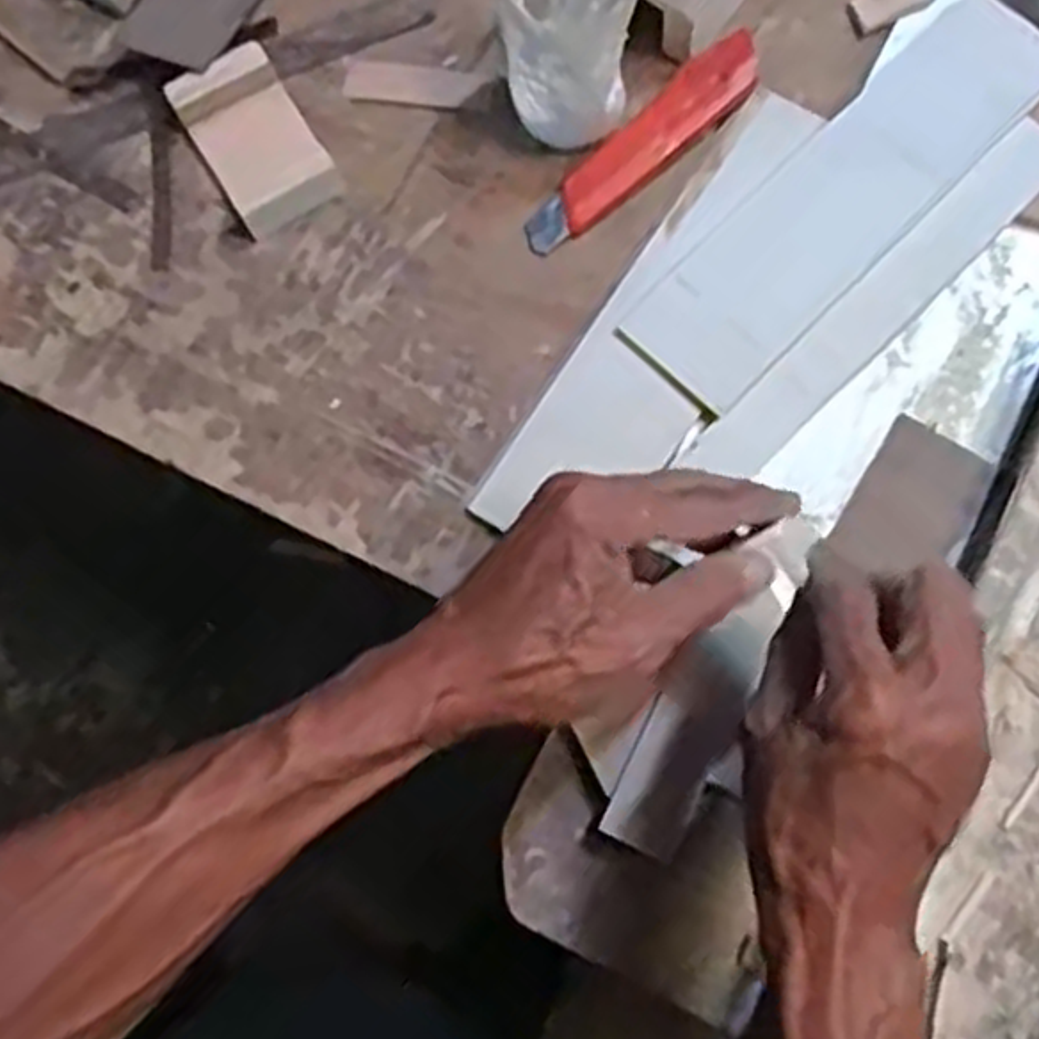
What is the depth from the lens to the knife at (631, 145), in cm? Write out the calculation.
Edge pixels: (526, 240), (756, 49)
True size parallel to the image plane ~ 15.0 cm
Apparent size = sqrt((756 - 526)**2 + (240 - 49)**2) = 299 px
Focal length ~ 1170 px
Distance = focal length * true size / apparent size = 1170 * 15.0 / 299 = 58.7 cm
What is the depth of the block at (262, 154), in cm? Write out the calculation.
Edge pixels: (208, 66), (302, 218)
True size parallel to the image plane ~ 8.8 cm
Apparent size = sqrt((302 - 208)**2 + (218 - 66)**2) = 179 px
Distance = focal length * true size / apparent size = 1170 * 8.8 / 179 = 57.5 cm
